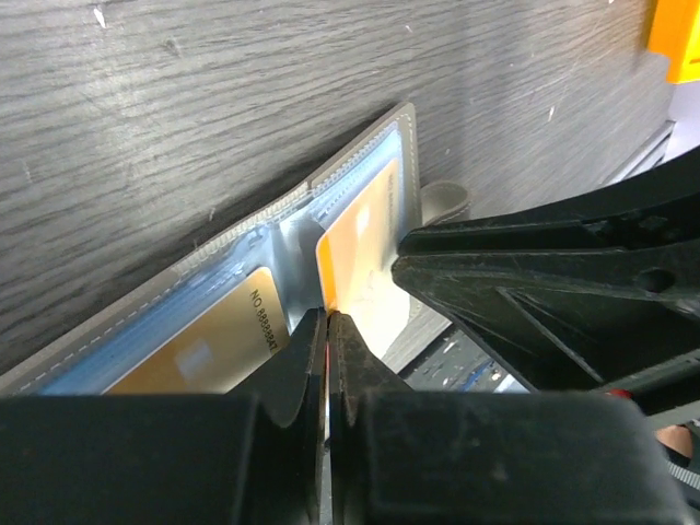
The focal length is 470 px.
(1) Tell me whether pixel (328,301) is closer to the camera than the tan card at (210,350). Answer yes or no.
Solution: No
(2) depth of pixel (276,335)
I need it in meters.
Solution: 0.136 m
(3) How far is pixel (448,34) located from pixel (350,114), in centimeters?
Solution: 5.7 cm
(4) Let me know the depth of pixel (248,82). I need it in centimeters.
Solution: 11.7 cm
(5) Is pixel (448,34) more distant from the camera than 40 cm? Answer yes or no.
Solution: No
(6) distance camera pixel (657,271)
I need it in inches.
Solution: 5.5 in
